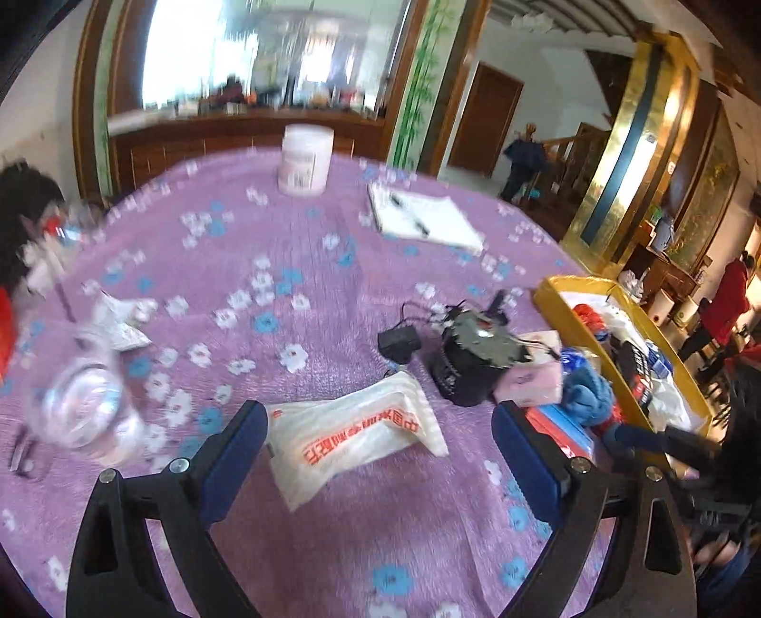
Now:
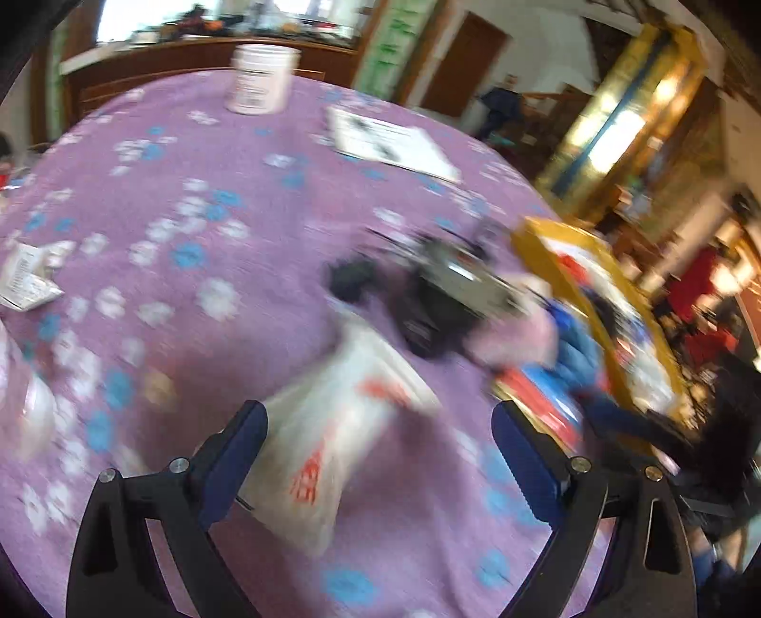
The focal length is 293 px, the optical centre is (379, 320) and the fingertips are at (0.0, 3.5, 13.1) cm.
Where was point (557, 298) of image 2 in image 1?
[572, 345]
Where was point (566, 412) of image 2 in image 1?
[581, 441]
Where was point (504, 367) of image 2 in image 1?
[524, 408]
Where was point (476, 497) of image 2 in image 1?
[499, 511]
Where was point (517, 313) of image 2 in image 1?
[531, 363]
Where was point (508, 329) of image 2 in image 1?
[525, 377]
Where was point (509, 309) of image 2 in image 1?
[524, 360]
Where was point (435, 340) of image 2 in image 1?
[464, 389]
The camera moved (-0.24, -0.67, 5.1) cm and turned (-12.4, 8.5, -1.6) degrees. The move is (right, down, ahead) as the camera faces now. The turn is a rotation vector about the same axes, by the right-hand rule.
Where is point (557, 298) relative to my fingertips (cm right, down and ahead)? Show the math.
In image 1: (572, 345)
Lens distortion: too large to triangulate
Depth ≈ 27.1 cm
Right of the camera ≈ 19.0 cm
Down from the camera ≈ -2.4 cm
From the fingertips = (right, down, depth) - fingertips = (19.0, -2.4, 27.1) - (0.0, 3.5, 13.1) = (19.0, -5.9, 14.0) cm
Between the fingers? no
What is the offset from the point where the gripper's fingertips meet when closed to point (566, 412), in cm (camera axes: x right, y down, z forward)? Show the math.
In image 1: (581, 441)
Lens distortion: too large to triangulate
Depth ≈ 17.9 cm
Right of the camera ≈ 14.0 cm
Down from the camera ≈ 6.9 cm
From the fingertips = (right, down, depth) - fingertips = (14.0, 6.9, 17.9) - (0.0, 3.5, 13.1) = (14.0, 3.4, 4.8) cm
Between the fingers? no
